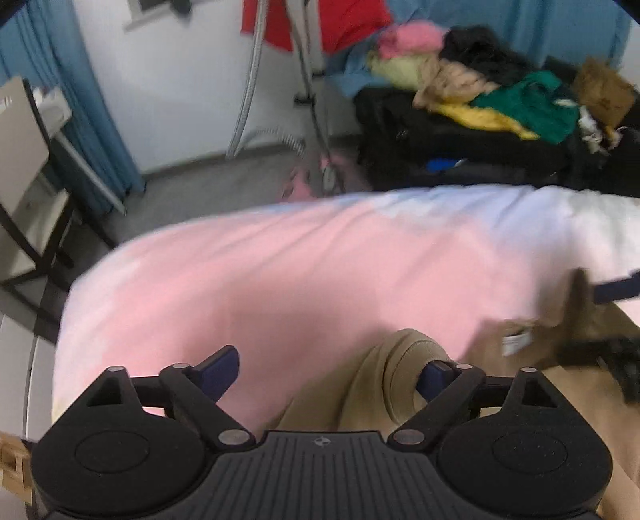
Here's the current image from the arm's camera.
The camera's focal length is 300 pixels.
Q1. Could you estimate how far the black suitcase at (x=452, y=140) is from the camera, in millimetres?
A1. 631 mm

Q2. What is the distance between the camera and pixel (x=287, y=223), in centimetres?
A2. 19.9 cm

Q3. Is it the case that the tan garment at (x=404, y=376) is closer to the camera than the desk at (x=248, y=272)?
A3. yes

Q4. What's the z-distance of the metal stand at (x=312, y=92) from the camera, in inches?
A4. 21.5 in

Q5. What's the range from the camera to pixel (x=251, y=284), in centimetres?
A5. 17.5 cm

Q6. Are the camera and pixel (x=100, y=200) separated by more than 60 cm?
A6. yes

